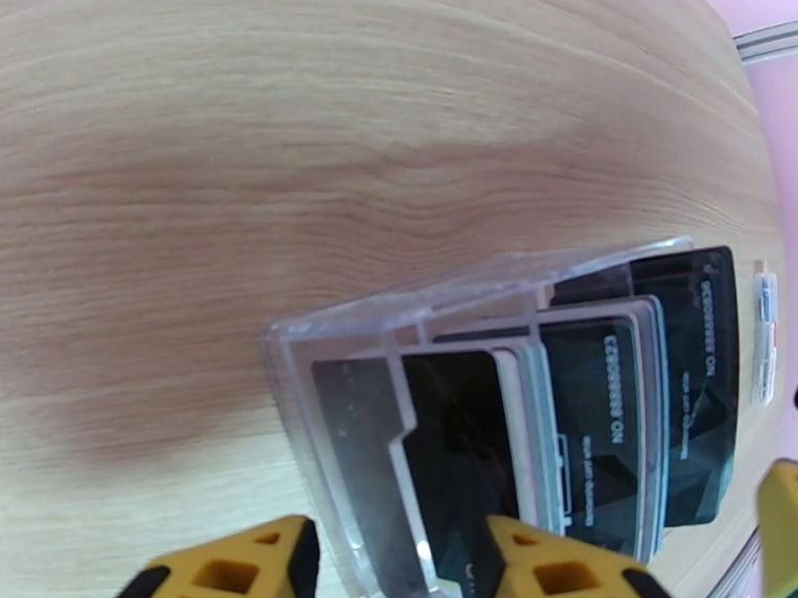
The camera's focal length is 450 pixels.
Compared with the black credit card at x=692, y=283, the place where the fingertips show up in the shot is lower.
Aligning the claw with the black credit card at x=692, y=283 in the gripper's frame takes 3.2 inches to the right and 1.8 inches up.
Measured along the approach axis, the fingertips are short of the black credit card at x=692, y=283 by 1.4 inches.
